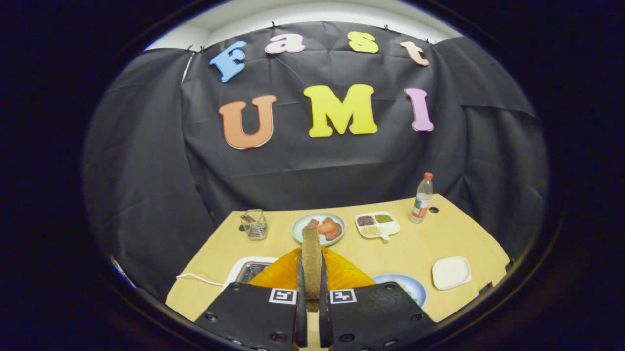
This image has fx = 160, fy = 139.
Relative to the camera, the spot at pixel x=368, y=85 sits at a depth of 669 millimeters.
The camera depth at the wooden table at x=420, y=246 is 405 millimeters.
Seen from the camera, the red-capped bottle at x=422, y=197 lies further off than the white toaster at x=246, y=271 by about 269 millimeters.
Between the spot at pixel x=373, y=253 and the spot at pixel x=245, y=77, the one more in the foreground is the spot at pixel x=373, y=253.
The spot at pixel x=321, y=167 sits 803 millimeters from the camera.
